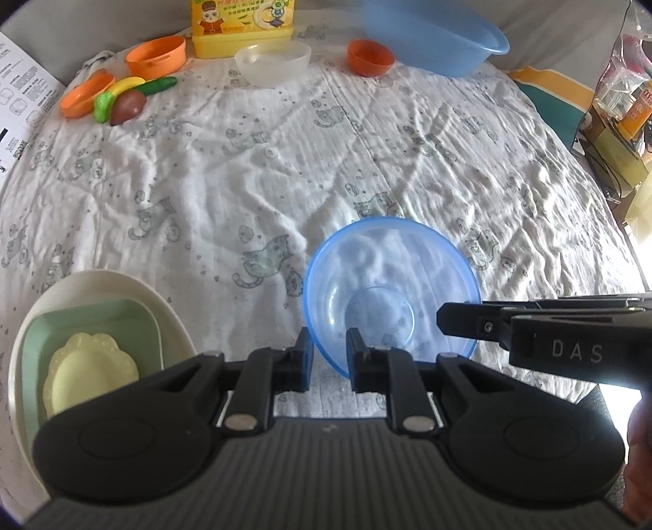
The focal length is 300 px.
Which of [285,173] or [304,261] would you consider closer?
[304,261]

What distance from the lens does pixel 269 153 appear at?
264 mm

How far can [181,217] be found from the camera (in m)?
0.221

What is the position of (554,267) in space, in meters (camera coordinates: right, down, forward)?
(0.231, 0.006, 0.247)

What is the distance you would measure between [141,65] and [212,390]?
0.424 m

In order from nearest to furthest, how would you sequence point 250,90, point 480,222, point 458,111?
point 480,222, point 250,90, point 458,111

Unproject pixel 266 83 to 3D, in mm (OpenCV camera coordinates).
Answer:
(-74, -210, 307)

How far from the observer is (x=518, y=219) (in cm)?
26.8

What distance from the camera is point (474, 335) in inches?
5.71

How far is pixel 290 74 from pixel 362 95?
0.091 metres

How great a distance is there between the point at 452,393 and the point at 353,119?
30.3cm

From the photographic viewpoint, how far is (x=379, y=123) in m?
0.310

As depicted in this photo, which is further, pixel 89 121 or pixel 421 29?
pixel 421 29

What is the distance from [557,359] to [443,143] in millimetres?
290

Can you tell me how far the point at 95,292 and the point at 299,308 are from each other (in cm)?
15.2

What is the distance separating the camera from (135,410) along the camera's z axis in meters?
0.055

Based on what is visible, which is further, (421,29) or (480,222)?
(421,29)

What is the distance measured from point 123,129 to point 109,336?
244 millimetres

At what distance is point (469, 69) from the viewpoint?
381 mm

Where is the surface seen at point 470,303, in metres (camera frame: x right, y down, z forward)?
(0.084, 0.025, 0.164)

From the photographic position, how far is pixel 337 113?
30.8 cm

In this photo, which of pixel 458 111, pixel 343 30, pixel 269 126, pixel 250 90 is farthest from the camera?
pixel 343 30

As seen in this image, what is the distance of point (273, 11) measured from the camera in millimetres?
306
